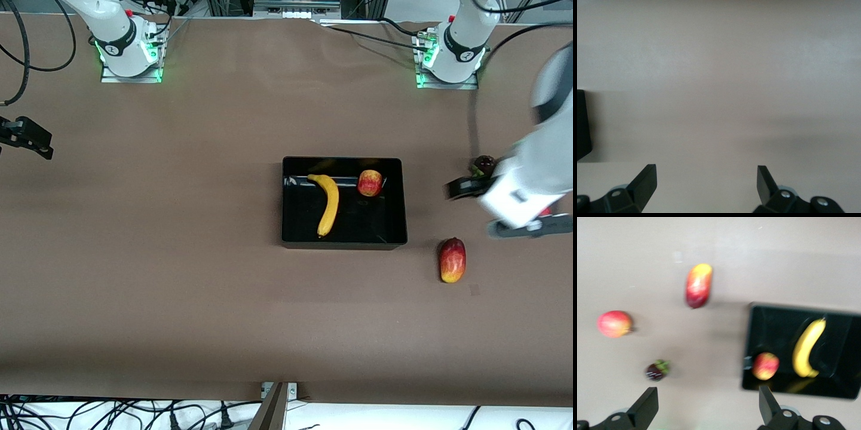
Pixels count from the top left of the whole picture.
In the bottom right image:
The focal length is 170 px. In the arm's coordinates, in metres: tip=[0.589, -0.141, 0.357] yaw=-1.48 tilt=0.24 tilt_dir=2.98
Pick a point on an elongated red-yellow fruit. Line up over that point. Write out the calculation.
Elongated red-yellow fruit: pixel (698, 285)
Going straight down, the gripper lands at: (723, 307)
Offset right in the image ~ -0.063 m
Offset up in the image ~ 0.071 m
Image right, in the arm's axes = (cos(yaw), sin(yaw)) = (cos(-1.48), sin(-1.48)) = (0.091, -0.996)
Image up, in the arm's axes = (-sin(yaw), cos(yaw)) = (0.996, 0.091)
Move = offset right * image right + offset up * image up = -0.063 * (0.091, -0.996) + 0.071 * (0.996, 0.091) = (0.065, 0.069) m
Goal = tip + move = (0.589, -0.141) + (0.065, 0.069) = (0.654, -0.072) m
Length of the move = sqrt(0.065**2 + 0.069**2) = 0.095 m
Lined up before moving (within 0.02 m)? 0.095 >= 0.02, so no
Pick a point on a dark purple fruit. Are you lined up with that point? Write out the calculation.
Dark purple fruit: pixel (657, 370)
Going straight down, the gripper lands at: (723, 307)
Offset right in the image ~ -0.208 m
Offset up in the image ~ -0.185 m
Image right, in the arm's axes = (cos(yaw), sin(yaw)) = (cos(-1.48), sin(-1.48)) = (0.091, -0.996)
Image up, in the arm's axes = (-sin(yaw), cos(yaw)) = (0.996, 0.091)
Move = offset right * image right + offset up * image up = -0.208 * (0.091, -0.996) + (-0.185) * (0.996, 0.091) = (-0.203, 0.190) m
Goal = tip + move = (0.589, -0.141) + (-0.203, 0.190) = (0.386, 0.049) m
Length of the move = sqrt((-0.203)**2 + 0.190**2) = 0.278 m
Lined up (within 0.02 m)? 0.278 >= 0.02, so no
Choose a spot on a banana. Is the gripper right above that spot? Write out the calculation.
Banana: pixel (808, 347)
Going straight down, the gripper lands at: (723, 307)
Offset right in the image ~ 0.246 m
Offset up in the image ~ -0.116 m
Image right, in the arm's axes = (cos(yaw), sin(yaw)) = (cos(-1.48), sin(-1.48)) = (0.091, -0.996)
Image up, in the arm's axes = (-sin(yaw), cos(yaw)) = (0.996, 0.091)
Move = offset right * image right + offset up * image up = 0.246 * (0.091, -0.996) + (-0.116) * (0.996, 0.091) = (-0.093, -0.256) m
Goal = tip + move = (0.589, -0.141) + (-0.093, -0.256) = (0.496, -0.397) m
Length of the move = sqrt((-0.093)**2 + (-0.256)**2) = 0.272 m
Lined up (within 0.02 m)? 0.272 >= 0.02, so no
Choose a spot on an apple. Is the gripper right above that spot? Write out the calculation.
Apple: pixel (765, 365)
Going straight down, the gripper lands at: (723, 307)
Offset right in the image ~ 0.119 m
Offset up in the image ~ -0.157 m
Image right, in the arm's axes = (cos(yaw), sin(yaw)) = (cos(-1.48), sin(-1.48)) = (0.091, -0.996)
Image up, in the arm's axes = (-sin(yaw), cos(yaw)) = (0.996, 0.091)
Move = offset right * image right + offset up * image up = 0.119 * (0.091, -0.996) + (-0.157) * (0.996, 0.091) = (-0.146, -0.133) m
Goal = tip + move = (0.589, -0.141) + (-0.146, -0.133) = (0.443, -0.274) m
Length of the move = sqrt((-0.146)**2 + (-0.133)**2) = 0.197 m
Lined up (within 0.02 m)? 0.197 >= 0.02, so no
